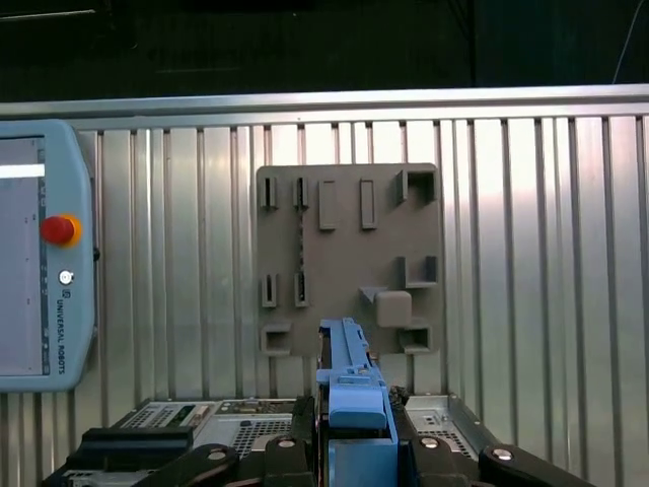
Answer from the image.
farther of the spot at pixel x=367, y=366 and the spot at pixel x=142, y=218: The spot at pixel x=142, y=218
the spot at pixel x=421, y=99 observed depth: 46.5 cm
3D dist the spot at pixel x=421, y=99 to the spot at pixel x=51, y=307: 47.0 cm
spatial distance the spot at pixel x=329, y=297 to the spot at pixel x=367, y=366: 28.5 cm
